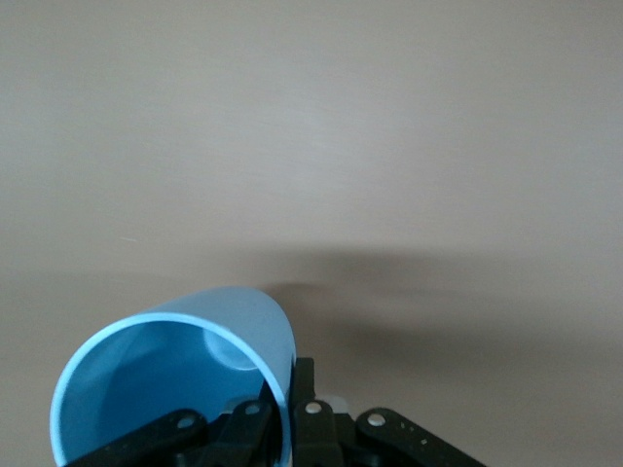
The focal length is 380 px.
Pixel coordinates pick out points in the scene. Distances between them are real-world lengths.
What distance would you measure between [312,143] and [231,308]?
0.153m

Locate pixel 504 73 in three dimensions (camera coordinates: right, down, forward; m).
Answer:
(0.136, -0.118, 0.268)

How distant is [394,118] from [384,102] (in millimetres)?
13

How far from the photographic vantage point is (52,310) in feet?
0.981

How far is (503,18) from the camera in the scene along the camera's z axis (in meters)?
0.264

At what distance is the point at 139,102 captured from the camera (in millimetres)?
279

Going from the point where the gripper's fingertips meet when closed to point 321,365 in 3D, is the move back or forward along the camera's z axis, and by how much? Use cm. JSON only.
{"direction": "forward", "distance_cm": 13.2}

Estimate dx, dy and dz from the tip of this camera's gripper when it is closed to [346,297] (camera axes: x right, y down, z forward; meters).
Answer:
(0.034, -0.017, 0.125)

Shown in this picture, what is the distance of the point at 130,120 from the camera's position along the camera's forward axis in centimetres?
28.1

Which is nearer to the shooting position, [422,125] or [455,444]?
[422,125]

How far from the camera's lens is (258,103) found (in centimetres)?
27.6

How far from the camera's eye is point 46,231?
292mm

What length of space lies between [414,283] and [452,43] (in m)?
0.176

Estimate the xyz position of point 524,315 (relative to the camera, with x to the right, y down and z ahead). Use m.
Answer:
(0.160, 0.060, 0.286)

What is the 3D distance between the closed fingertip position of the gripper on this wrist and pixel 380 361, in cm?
14.8

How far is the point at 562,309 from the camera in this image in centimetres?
28.5

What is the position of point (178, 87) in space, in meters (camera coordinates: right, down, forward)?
(-0.100, -0.111, 0.277)

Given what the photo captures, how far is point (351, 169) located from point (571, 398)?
24.7cm

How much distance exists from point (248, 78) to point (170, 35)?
65 millimetres

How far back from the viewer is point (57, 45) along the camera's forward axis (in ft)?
0.907

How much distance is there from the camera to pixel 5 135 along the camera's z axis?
0.935 ft

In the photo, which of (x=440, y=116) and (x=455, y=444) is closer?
(x=440, y=116)

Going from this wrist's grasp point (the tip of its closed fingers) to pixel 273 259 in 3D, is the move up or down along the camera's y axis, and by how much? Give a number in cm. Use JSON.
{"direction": "up", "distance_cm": 4.6}

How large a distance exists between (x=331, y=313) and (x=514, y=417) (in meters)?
0.167
